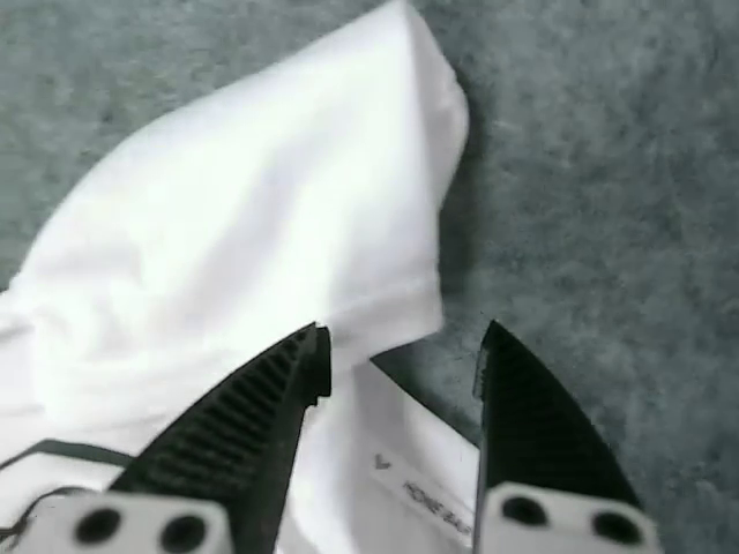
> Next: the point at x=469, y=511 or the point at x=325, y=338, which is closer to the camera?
the point at x=325, y=338
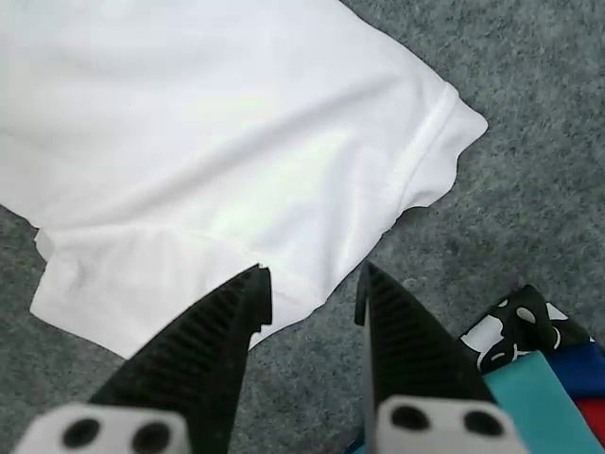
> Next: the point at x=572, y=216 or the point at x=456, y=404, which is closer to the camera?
the point at x=456, y=404
